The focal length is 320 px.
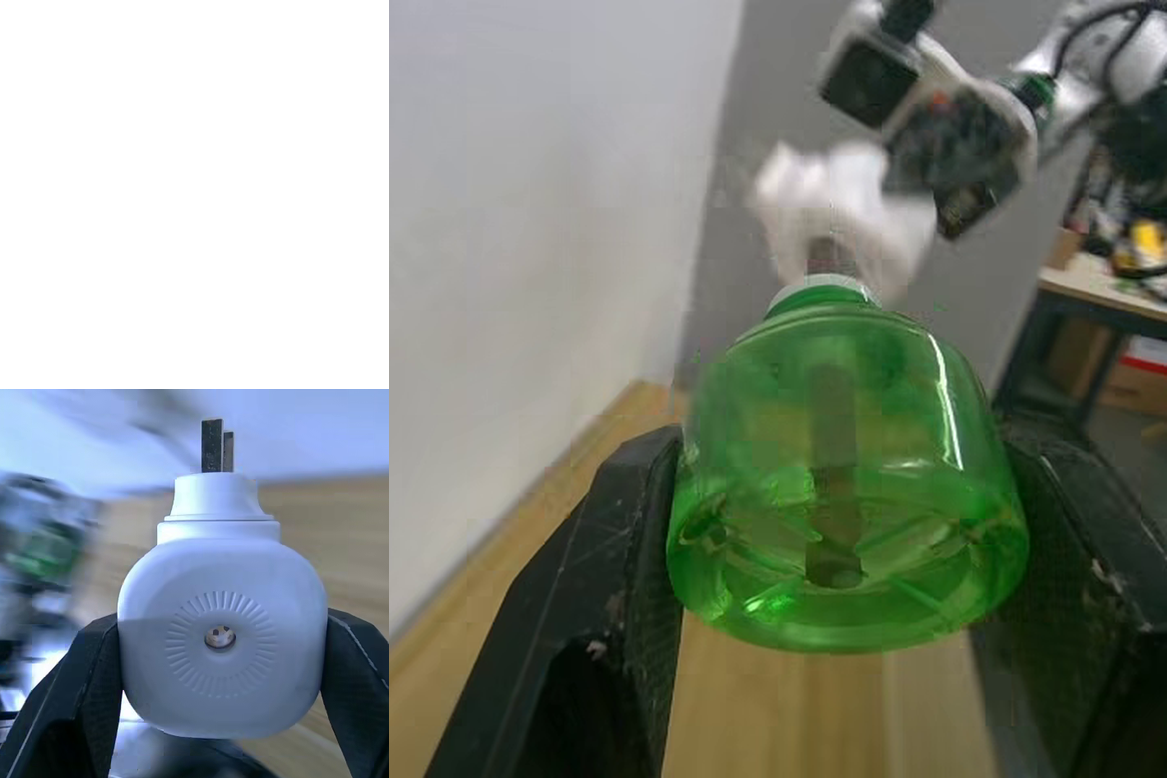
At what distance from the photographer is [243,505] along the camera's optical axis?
9.0 cm

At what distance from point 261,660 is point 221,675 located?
0.012 m

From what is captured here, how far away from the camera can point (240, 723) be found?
0.088 meters

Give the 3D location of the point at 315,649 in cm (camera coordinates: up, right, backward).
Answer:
(-1.7, 3.2, -8.5)

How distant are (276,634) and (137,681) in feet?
0.130

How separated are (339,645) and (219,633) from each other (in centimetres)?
3.1

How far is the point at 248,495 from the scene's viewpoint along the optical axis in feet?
0.300

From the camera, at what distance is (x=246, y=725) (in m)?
0.088

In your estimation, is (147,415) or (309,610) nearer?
(309,610)

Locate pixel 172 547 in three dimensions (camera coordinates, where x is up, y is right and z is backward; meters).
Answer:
(0.009, -0.006, -0.083)

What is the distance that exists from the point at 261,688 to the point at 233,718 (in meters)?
0.012

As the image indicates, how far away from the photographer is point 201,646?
8.6cm

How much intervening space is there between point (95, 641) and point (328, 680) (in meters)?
0.063

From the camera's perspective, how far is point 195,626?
8.5 centimetres

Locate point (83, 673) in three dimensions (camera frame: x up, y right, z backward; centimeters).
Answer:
(-1.9, -2.3, -6.6)

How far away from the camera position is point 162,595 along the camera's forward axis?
0.082 m

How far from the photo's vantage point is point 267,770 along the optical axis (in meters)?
0.317

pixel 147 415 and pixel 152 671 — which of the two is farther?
pixel 147 415

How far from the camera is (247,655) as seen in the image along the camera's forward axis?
0.086 m
